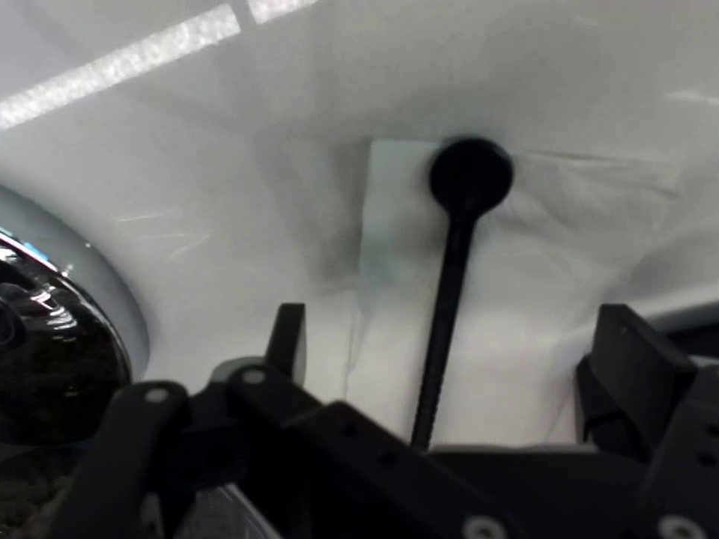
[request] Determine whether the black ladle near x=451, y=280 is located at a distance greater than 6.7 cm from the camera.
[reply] yes
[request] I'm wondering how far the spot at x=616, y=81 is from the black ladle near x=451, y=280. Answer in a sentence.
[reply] Measured point to point, the black ladle near x=451, y=280 and the spot at x=616, y=81 are 6.7 cm apart.
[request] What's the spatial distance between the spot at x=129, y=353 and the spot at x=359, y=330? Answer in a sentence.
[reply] The actual distance between the spot at x=129, y=353 and the spot at x=359, y=330 is close to 8.0 cm.
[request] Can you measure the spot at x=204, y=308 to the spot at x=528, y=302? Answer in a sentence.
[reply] Measured point to point, the spot at x=204, y=308 and the spot at x=528, y=302 are 10.9 cm apart.
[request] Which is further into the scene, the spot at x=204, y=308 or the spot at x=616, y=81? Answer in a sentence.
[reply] Ranking the spot at x=204, y=308 and the spot at x=616, y=81 by depth, the farther comes out as the spot at x=204, y=308.
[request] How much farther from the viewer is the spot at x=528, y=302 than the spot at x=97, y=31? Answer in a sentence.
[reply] The range offset of the spot at x=528, y=302 beyond the spot at x=97, y=31 is 4.6 cm.
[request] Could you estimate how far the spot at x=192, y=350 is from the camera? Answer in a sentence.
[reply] Relative to the camera, the spot at x=192, y=350 sits at a depth of 20.4 cm.
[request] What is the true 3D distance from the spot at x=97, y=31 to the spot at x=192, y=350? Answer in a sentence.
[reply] The real-world distance between the spot at x=97, y=31 and the spot at x=192, y=350 is approximately 11.5 cm.
